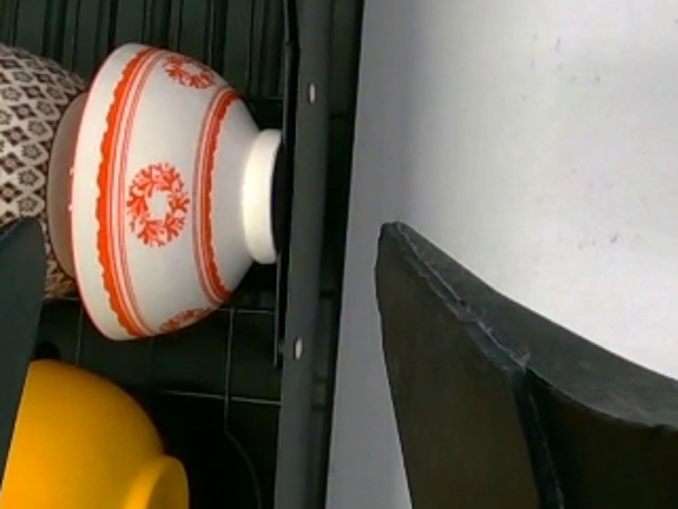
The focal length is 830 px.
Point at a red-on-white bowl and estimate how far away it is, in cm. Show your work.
Position in the image: (172, 161)
Edges: (169, 330), (179, 55)
Size in pixels = √((179 − 169)² + (330 − 55)²) = 275 px
True size ≈ 9.9 cm
Depth = focal length × true size ÷ size in pixels = 830 × 9.9 ÷ 275 = 29.9 cm
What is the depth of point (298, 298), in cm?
30.2
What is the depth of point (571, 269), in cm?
35.7
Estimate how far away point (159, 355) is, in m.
0.387
